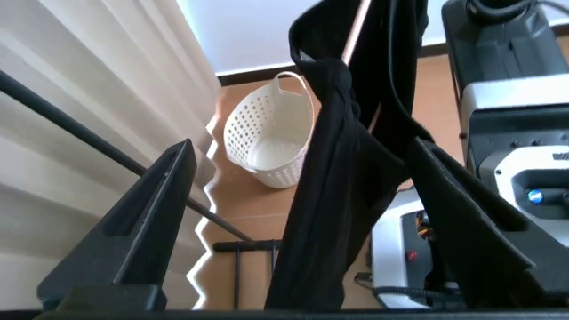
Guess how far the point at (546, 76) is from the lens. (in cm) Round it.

43

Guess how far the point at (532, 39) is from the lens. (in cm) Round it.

46

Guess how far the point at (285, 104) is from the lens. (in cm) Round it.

140

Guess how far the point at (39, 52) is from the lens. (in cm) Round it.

63

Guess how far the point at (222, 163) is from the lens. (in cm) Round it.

155

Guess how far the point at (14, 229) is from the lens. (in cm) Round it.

57

